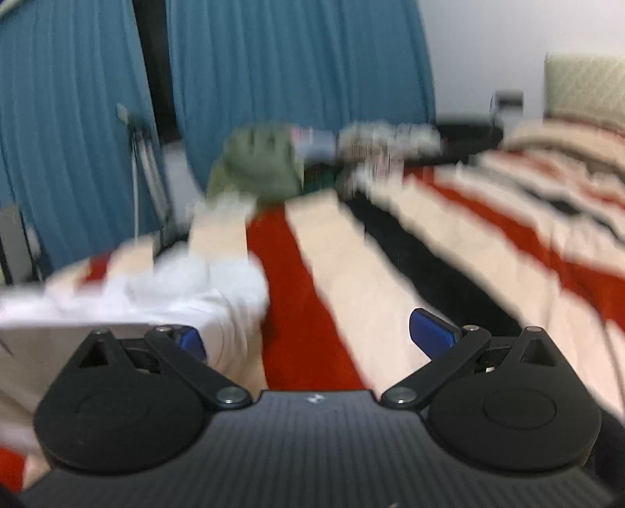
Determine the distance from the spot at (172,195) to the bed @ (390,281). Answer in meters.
About 1.498 meters

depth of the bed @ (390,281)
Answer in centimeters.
About 39.1 centimeters

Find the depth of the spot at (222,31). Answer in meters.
About 1.239 meters

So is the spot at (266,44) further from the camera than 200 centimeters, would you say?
No

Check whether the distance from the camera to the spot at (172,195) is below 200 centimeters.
Yes

